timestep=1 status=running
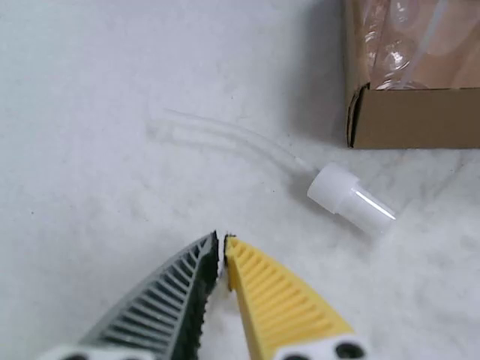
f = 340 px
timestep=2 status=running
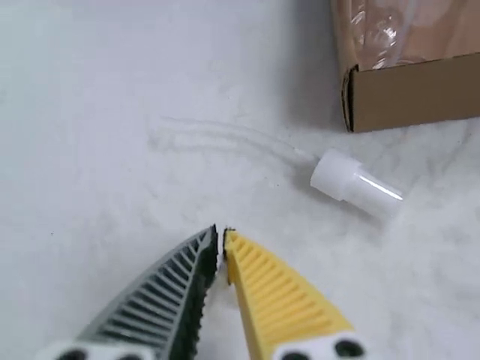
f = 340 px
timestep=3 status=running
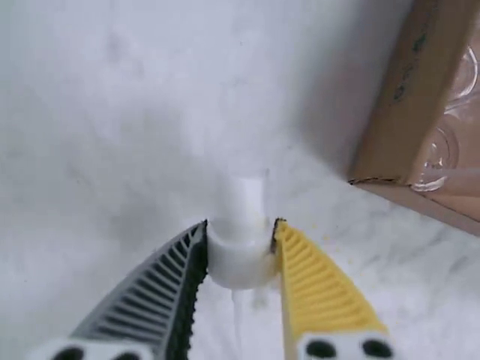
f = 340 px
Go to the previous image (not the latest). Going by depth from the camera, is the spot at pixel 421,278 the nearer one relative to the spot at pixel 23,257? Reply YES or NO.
YES.

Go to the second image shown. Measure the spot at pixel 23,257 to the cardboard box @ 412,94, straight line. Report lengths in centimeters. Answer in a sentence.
The 3D distance between the spot at pixel 23,257 and the cardboard box @ 412,94 comes to 24.8 centimetres.

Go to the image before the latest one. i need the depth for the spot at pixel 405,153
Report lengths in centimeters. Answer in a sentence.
The camera is separated from the spot at pixel 405,153 by 17.8 centimetres.

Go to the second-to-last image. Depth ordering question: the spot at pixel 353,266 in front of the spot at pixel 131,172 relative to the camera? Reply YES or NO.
YES.

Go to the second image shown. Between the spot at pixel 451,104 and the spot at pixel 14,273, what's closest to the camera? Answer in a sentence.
Of the spot at pixel 451,104 and the spot at pixel 14,273, the camera is closer to the spot at pixel 451,104.

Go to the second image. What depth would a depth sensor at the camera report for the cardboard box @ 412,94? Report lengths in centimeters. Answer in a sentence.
The depth of the cardboard box @ 412,94 is 15.5 centimetres.

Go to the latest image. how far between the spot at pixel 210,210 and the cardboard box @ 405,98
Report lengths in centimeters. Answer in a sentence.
Measured in 3D, the distance from the spot at pixel 210,210 to the cardboard box @ 405,98 is 9.7 centimetres.

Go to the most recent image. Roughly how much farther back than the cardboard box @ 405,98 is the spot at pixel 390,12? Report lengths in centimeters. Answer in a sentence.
The depth of the spot at pixel 390,12 exceeds that of the cardboard box @ 405,98 by 3.2 centimetres.

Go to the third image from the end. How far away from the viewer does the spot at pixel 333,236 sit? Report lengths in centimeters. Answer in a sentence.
Relative to the camera, the spot at pixel 333,236 sits at a depth of 17.2 centimetres.

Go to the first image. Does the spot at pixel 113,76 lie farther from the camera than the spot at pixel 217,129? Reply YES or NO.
YES.

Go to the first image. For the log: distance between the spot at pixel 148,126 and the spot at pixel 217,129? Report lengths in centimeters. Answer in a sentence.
A string stretched from the spot at pixel 148,126 to the spot at pixel 217,129 would measure 4.9 centimetres.

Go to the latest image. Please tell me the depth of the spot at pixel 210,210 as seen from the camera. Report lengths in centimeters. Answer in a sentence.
Measured from the camera, the spot at pixel 210,210 is 16.1 centimetres away.

